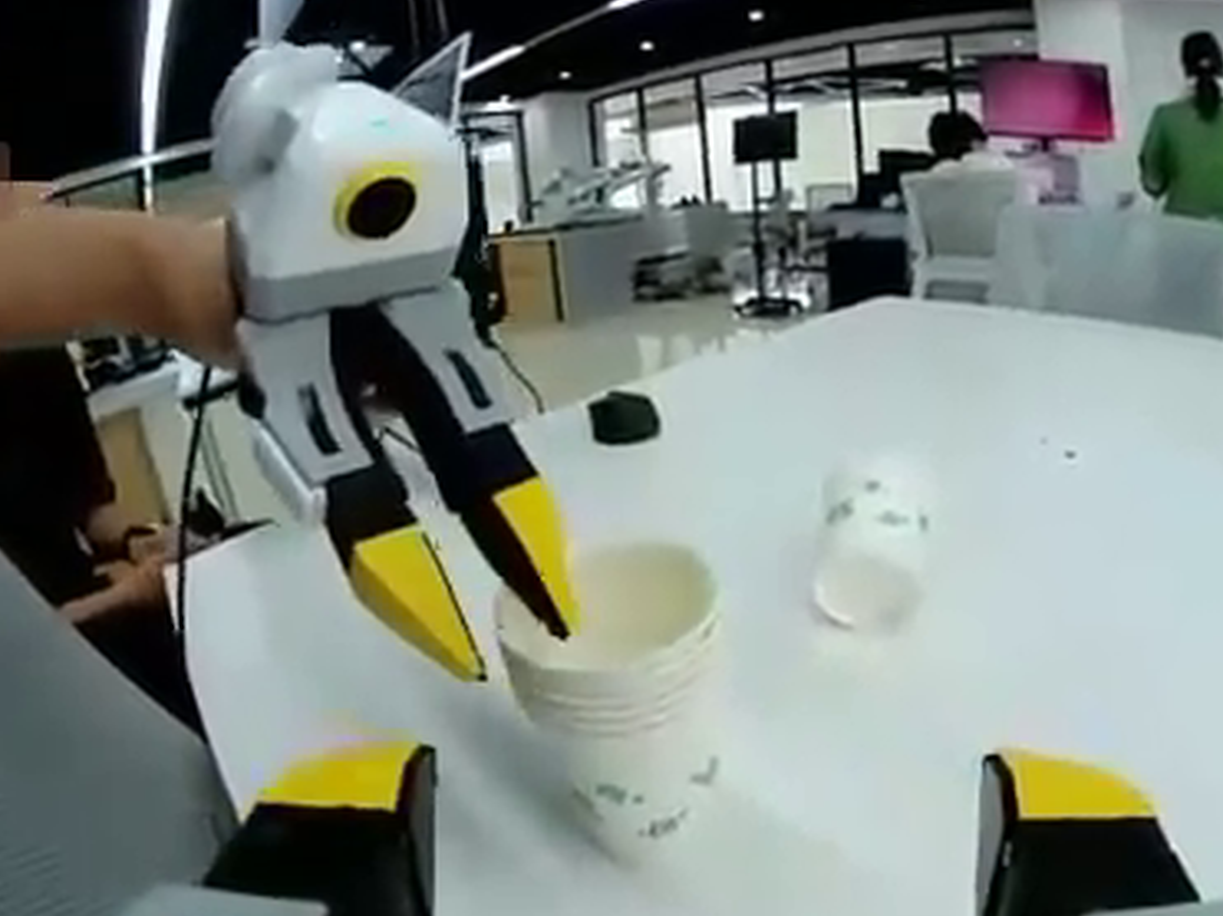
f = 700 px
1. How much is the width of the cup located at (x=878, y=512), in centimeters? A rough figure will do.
6 centimetres.
